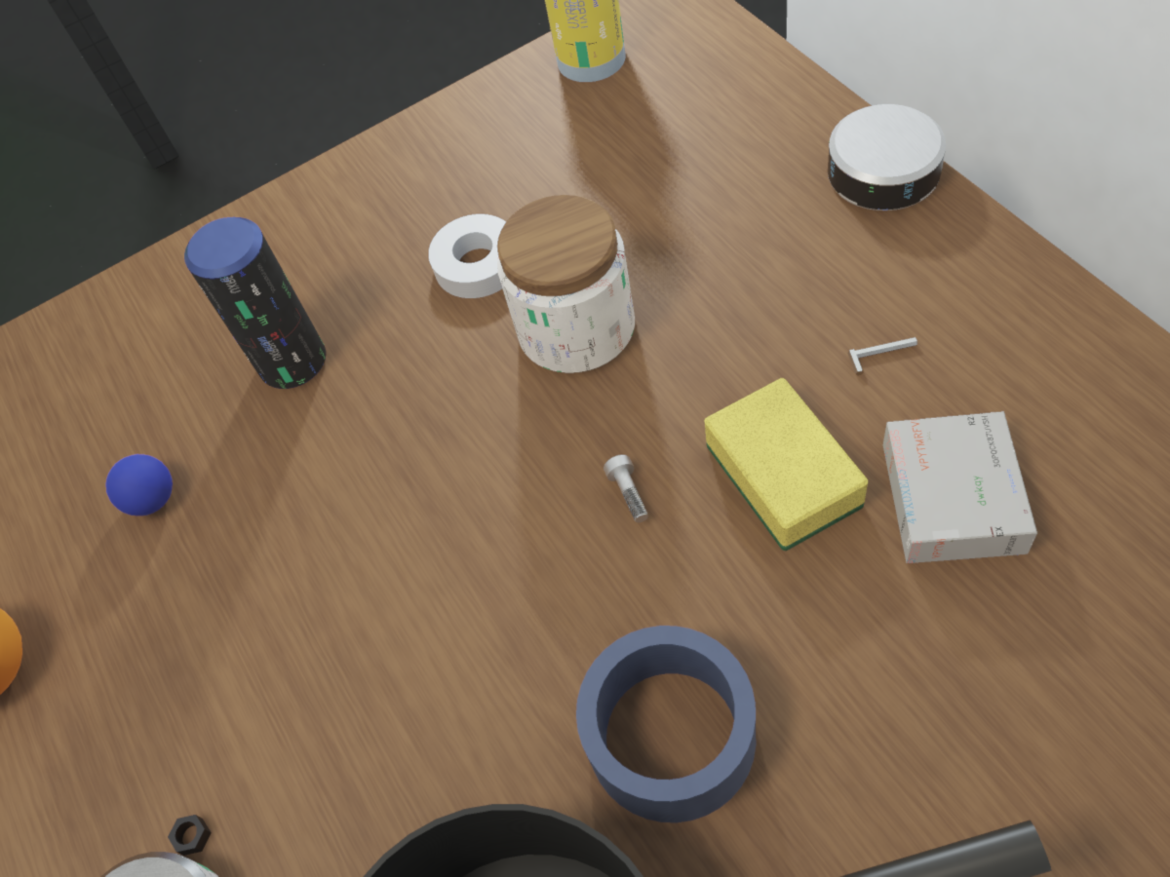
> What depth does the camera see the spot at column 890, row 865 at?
48.6 centimeters
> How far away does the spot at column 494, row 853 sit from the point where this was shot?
60.0 centimeters
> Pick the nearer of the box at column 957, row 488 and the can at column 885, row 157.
the box
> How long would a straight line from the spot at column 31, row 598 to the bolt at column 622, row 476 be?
41.3 centimeters
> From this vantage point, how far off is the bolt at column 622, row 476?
72.2 centimeters
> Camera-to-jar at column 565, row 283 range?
70.7 centimeters
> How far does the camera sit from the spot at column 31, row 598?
75.0 centimeters
